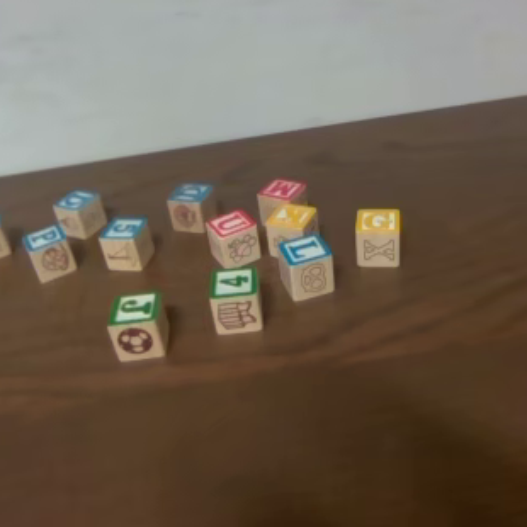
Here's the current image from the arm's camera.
**From this camera angle, which side of the block at pixel x=138, y=317 should you search to find the yellow-faced cube at pixel x=379, y=223: right or left?**
right

**After applying np.flipud to the image, which would appear higher, the yellow-faced cube at pixel x=379, y=223 or the block at pixel x=138, y=317?**
the block

**If the wrist rolled 180 degrees so the camera is upside down, would the block at pixel x=138, y=317 show up to the left or right of the yellow-faced cube at pixel x=379, y=223?**
right

